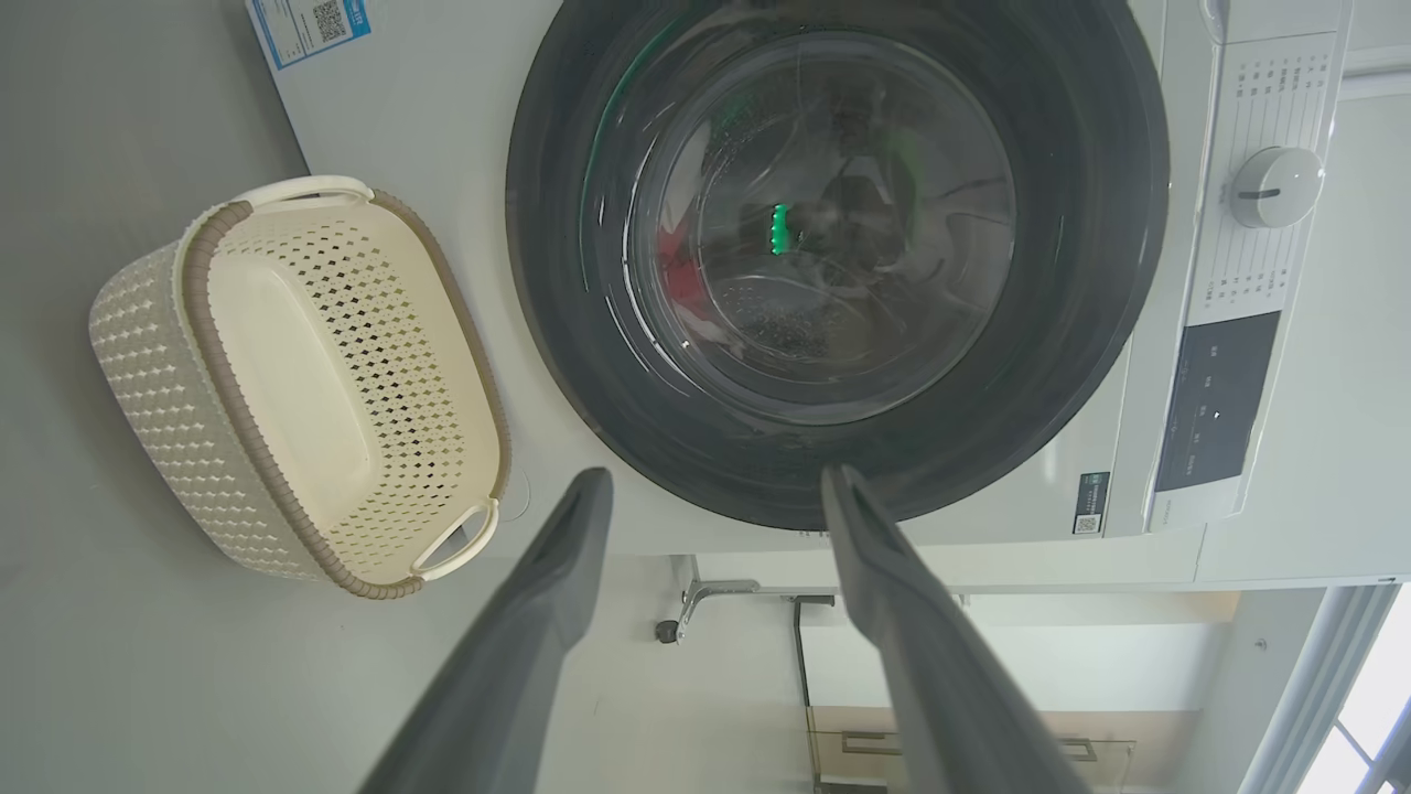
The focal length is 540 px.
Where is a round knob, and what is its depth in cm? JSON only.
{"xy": [1274, 186], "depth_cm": 34.0}
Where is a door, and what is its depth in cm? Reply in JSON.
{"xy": [1103, 221], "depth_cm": 35.1}
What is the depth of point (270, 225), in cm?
35.3
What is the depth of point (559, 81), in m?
0.36
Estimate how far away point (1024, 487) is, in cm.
46.5
